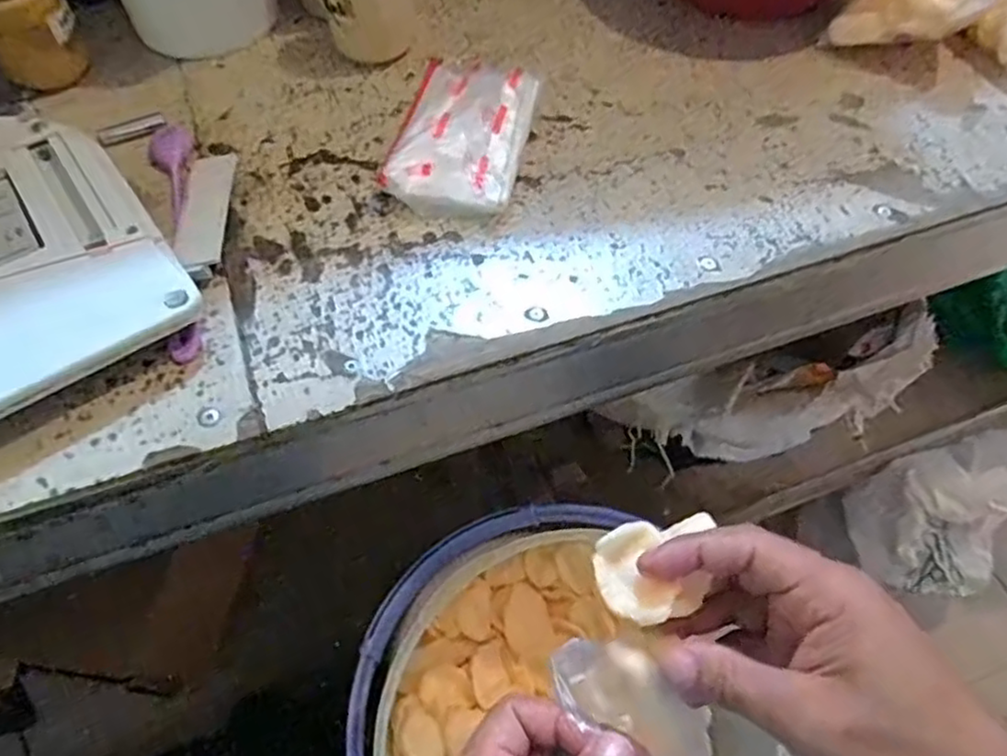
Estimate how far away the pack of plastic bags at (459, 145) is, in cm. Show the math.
Edge pixels: (479, 62), (434, 212)
Real size ≈ 9.9 cm
Apparent size = √((479 − 434)² + (212 − 62)²) = 157 px
Focal length ≈ 690 px
Distance from the camera = focal length × real size / apparent size = 690 × 9.9 / 157 = 43.5 cm
